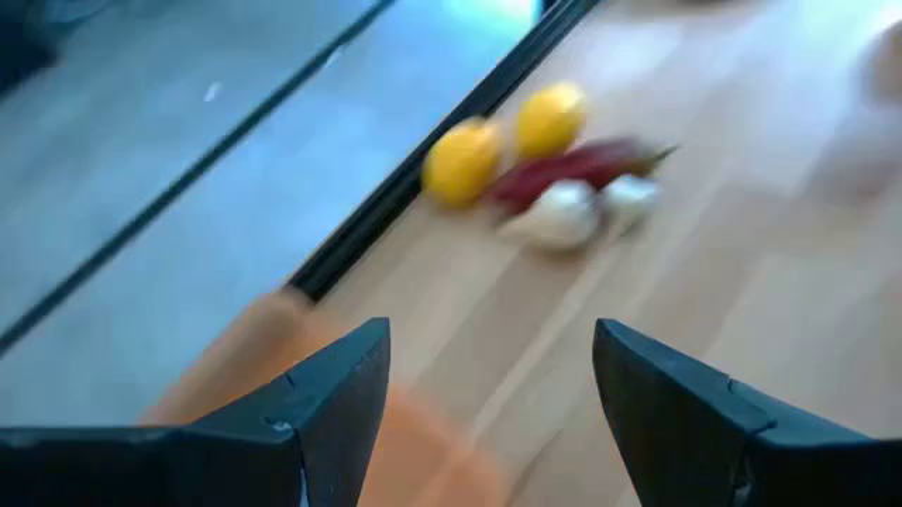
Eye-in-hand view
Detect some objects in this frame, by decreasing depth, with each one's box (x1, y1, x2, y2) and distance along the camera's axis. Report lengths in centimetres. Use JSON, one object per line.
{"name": "yellow lemon", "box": [516, 82, 586, 159], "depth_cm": 34.9}
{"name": "yellow lemon", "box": [423, 118, 502, 207], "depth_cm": 34.1}
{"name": "dark red eggplant", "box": [488, 138, 675, 213], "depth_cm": 33.3}
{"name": "white garlic bulb", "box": [600, 175, 660, 237], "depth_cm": 32.0}
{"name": "white garlic bulb", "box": [499, 180, 599, 249], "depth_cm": 31.3}

